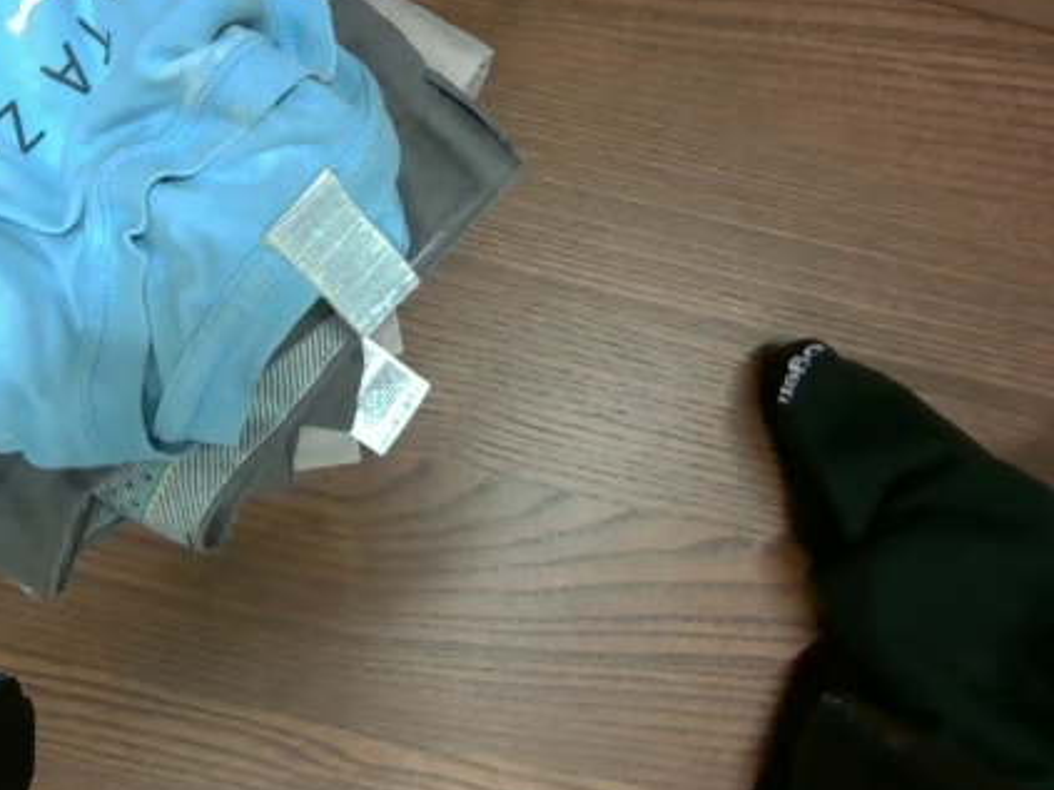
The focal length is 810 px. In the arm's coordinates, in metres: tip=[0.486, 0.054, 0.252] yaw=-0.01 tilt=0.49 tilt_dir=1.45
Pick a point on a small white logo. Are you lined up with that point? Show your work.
Small white logo: at (813, 350)
Where the gripper would land: (382, 529)
Error right in the image: about 0.172 m
Error up in the image: about 0.076 m
Image right, in the arm's axes = (cos(yaw), sin(yaw)) = (cos(-0.01), sin(-0.01)) = (1.000, -0.010)
Image up, in the arm's axes = (-sin(yaw), cos(yaw)) = (0.010, 1.000)
Move = error right * image right + error up * image up = 0.172 * (1.000, -0.010) + 0.076 * (0.010, 1.000) = (0.173, 0.074) m
Goal = tip + move = (0.486, 0.054) + (0.173, 0.074) = (0.659, 0.128) m
Distance to move = sqrt(0.173^2 + 0.074^2) = 0.188 m
Lined up (within 0.02 m)? 0.188 >= 0.02, so no
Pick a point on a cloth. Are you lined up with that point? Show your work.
Cloth: at (61, 307)
Where the gripper would land: (382, 529)
Error right in the image: about -0.099 m
Error up in the image: about 0.075 m
Image right, in the arm's axes = (cos(yaw), sin(yaw)) = (cos(-0.01), sin(-0.01)) = (1.000, -0.010)
Image up, in the arm's axes = (-sin(yaw), cos(yaw)) = (0.010, 1.000)
Move = error right * image right + error up * image up = -0.099 * (1.000, -0.010) + 0.075 * (0.010, 1.000) = (-0.098, 0.076) m
Goal = tip + move = (0.486, 0.054) + (-0.098, 0.076) = (0.388, 0.130) m
Distance to move = sqrt((-0.098)^2 + 0.076^2) = 0.124 m
Lined up (within 0.02 m)? 0.124 >= 0.02, so no
